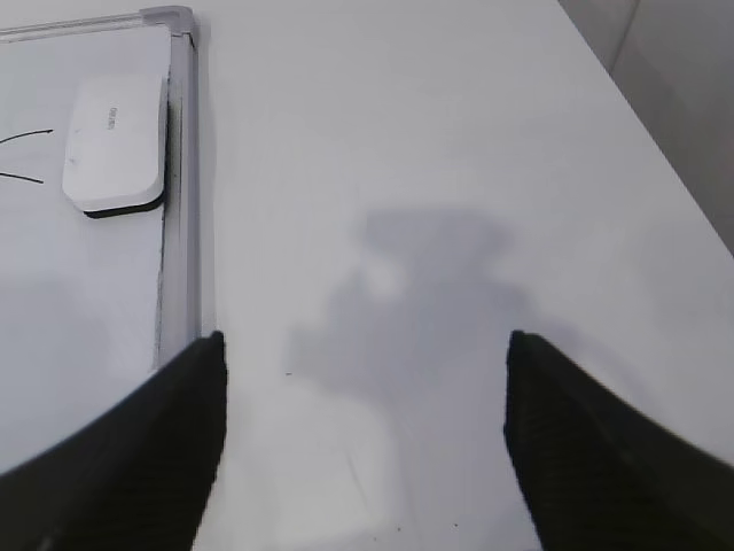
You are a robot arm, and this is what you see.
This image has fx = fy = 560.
> Depth to the point at (61,153), please. Tell me briefly.
I'd say 42.3 cm.
> Depth to the point at (532,264), please. Tell me briefly.
I'd say 36.6 cm.
> Depth to the point at (282,452), please. Tell me briefly.
I'd say 30.0 cm.
> Depth to the point at (569,470), please. Tell me briefly.
I'd say 9.0 cm.
